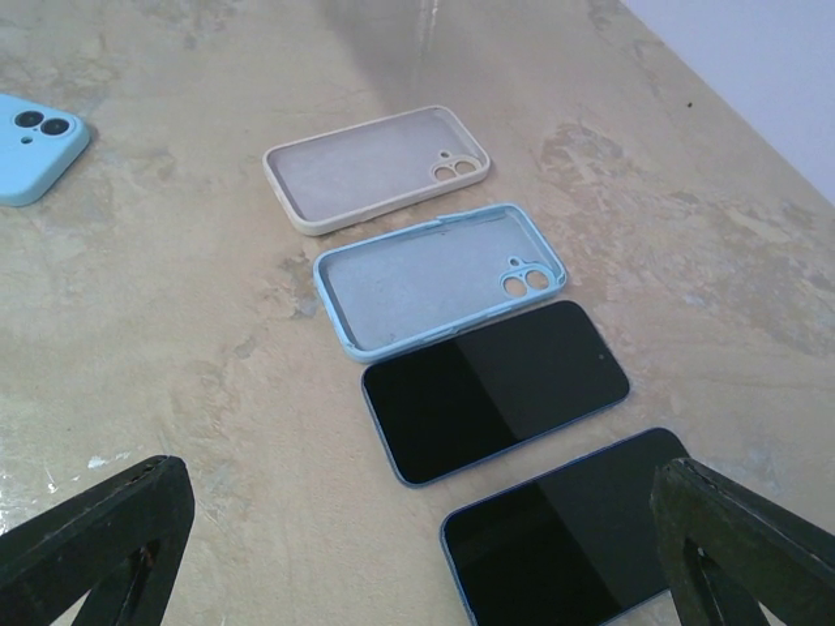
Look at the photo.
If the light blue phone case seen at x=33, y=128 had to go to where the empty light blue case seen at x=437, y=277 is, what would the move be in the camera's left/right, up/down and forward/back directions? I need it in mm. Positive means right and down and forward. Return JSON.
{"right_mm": 259, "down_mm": 96, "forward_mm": -3}

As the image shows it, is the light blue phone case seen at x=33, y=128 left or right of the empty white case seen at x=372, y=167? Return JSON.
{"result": "left"}

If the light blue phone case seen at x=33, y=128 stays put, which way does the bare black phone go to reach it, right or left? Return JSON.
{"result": "left"}

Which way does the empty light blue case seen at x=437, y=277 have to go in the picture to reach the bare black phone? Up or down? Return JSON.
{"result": "down"}

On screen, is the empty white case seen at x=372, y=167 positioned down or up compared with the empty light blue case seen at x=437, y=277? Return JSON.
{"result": "up"}

